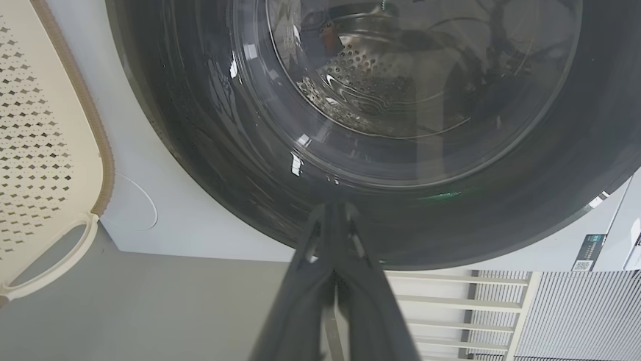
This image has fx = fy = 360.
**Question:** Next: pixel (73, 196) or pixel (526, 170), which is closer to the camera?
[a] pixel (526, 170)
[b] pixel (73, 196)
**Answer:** a

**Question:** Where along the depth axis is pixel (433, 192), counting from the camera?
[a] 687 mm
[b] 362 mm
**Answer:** b

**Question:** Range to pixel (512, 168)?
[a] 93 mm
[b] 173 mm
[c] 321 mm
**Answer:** c

